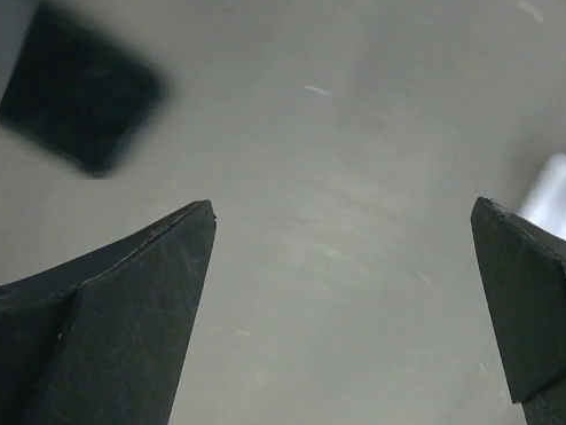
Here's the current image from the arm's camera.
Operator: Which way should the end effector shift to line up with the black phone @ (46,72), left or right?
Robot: In the photo, the black phone @ (46,72) is found to the left of the gripper.
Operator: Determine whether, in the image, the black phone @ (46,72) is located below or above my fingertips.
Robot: The black phone @ (46,72) appears above the fingertips in the image.
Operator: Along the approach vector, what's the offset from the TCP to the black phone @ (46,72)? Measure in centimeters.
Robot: The forward distance from the fingertips along the approach axis to the black phone @ (46,72) is 11.0 cm.
